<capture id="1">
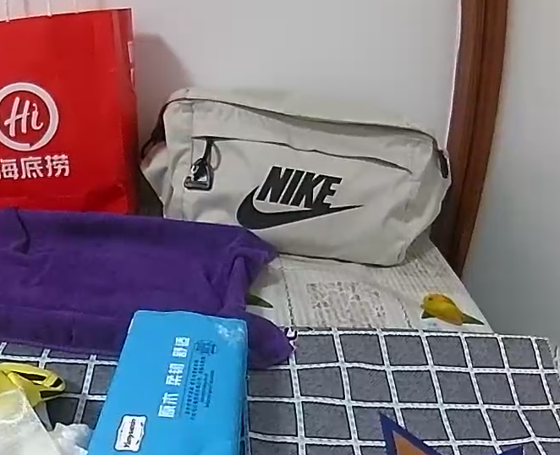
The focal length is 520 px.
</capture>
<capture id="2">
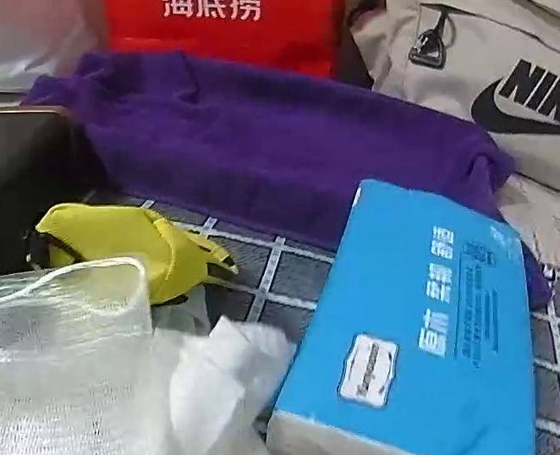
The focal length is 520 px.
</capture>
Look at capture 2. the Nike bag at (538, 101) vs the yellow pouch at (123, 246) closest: the yellow pouch
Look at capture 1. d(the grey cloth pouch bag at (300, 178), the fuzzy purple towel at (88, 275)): 0.257 meters
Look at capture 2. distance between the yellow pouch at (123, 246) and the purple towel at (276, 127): 0.280 meters
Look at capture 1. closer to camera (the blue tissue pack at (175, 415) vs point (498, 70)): the blue tissue pack at (175, 415)
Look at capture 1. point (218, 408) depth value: 0.299 meters
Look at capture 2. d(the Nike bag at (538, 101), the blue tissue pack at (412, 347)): 0.350 meters
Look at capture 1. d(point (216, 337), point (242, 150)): 0.284 meters
